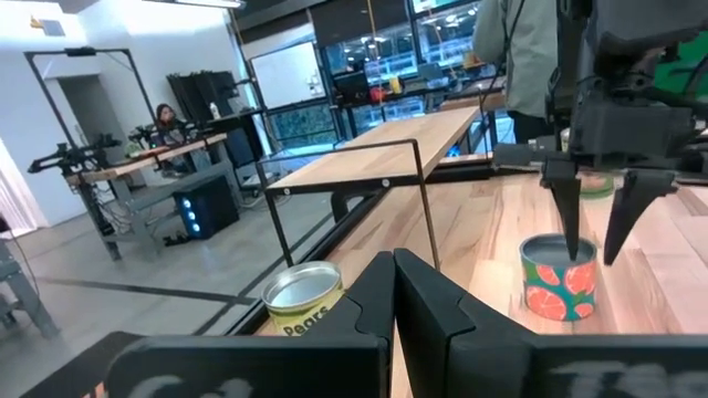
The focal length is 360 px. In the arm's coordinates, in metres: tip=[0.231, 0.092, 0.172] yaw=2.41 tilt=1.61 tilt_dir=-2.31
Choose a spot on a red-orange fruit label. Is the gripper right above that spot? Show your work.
Red-orange fruit label: pixel (559, 290)
Where the gripper would land: below the picture
Error right in the picture ≈ 0.139 m
Error up in the picture ≈ 0.179 m
Picture right, in the arm's axes = (cos(yaw), sin(yaw)) = (cos(2.41), sin(2.41)) = (-0.744, 0.668)
Picture up, in the arm's axes = (-sin(yaw), cos(yaw)) = (-0.668, -0.744)
Move = error right × picture right + error up × picture up = 0.139 × (-0.744, 0.668) + 0.179 × (-0.668, -0.744) = (-0.223, -0.040) m
Target = tip + move = (0.231, 0.092) + (-0.223, -0.040) = (0.008, 0.052) m
Length of the move = √((-0.223)² + (-0.040)²) = 0.227 m
Lined up (within 0.02 m)? 0.227 ≥ 0.02, so no
